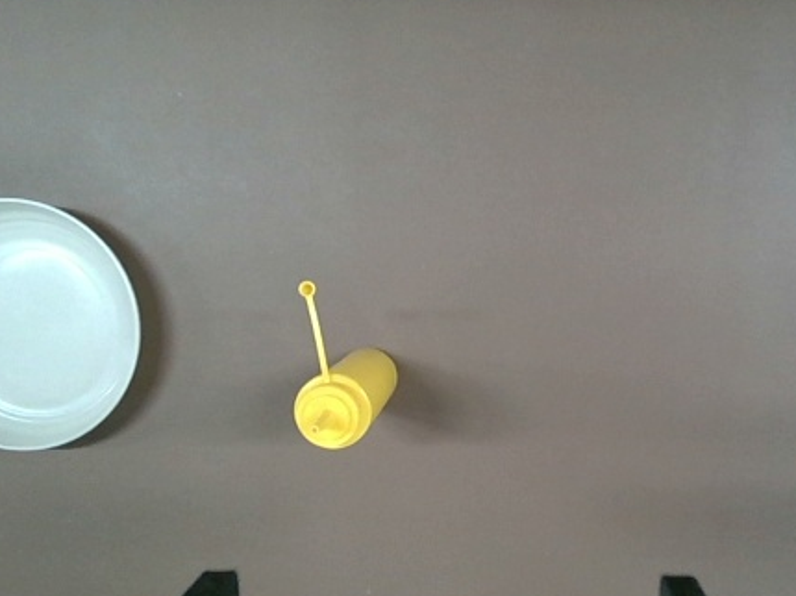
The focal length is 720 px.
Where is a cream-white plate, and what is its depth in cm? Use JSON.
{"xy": [23, 317], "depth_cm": 57.5}
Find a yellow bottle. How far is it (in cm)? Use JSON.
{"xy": [339, 402], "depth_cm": 43.3}
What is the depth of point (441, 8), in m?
0.551
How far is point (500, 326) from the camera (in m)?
0.576
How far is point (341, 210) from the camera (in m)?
0.568
